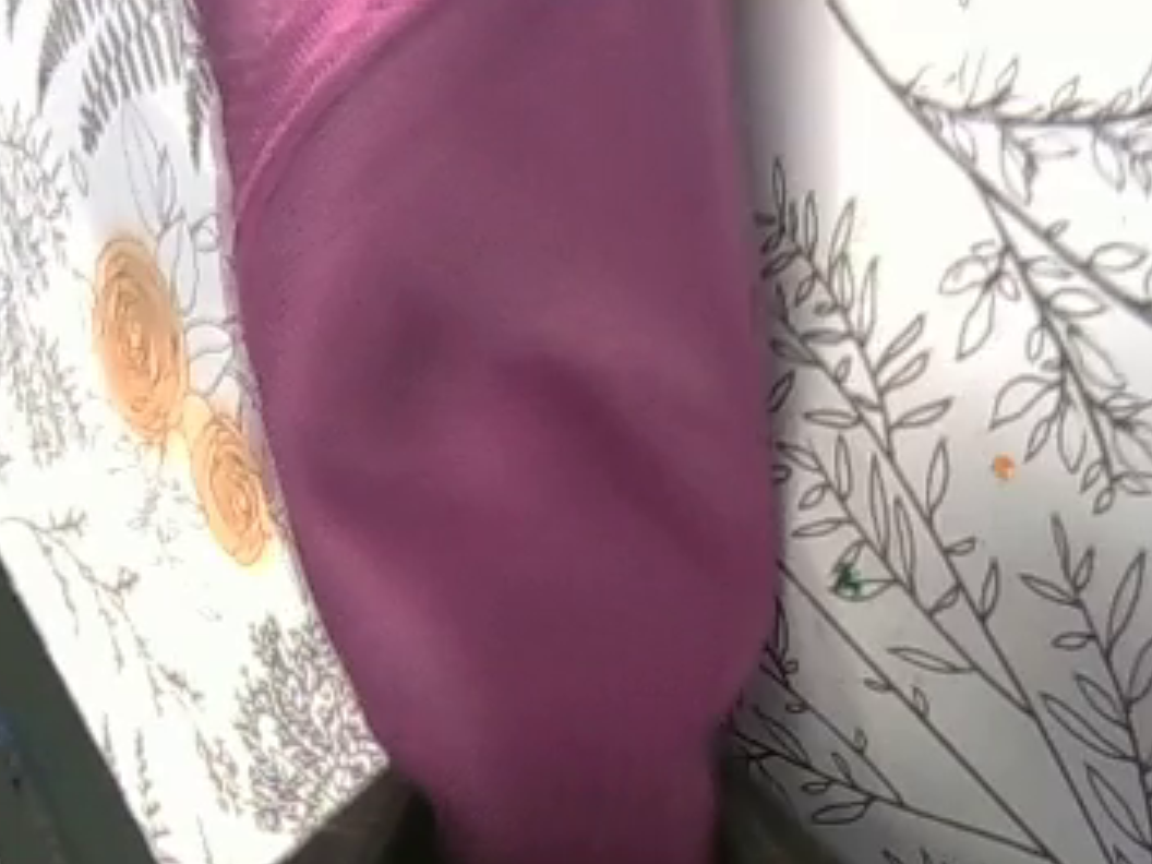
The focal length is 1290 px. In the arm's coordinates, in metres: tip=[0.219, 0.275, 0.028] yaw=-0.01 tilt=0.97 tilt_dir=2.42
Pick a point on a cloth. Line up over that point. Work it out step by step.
Cloth: pixel (463, 27)
Where the gripper would land: (663, 751)
Error right in the image ≈ -0.002 m
Error up in the image ≈ 0.080 m
Image right, in the arm's axes = (cos(yaw), sin(yaw)) = (cos(-0.01), sin(-0.01)) = (1.000, -0.010)
Image up, in the arm's axes = (-sin(yaw), cos(yaw)) = (0.010, 1.000)
Move = error right * image right + error up * image up = -0.002 * (1.000, -0.010) + 0.080 * (0.010, 1.000) = (-0.001, 0.080) m
New position = tip + move = (0.219, 0.275) + (-0.001, 0.080) = (0.218, 0.355) m
Length of the move = sqrt((-0.001)^2 + 0.080^2) = 0.080 m
Lined up before the move (within 0.02 m)? 0.080 >= 0.02, so no
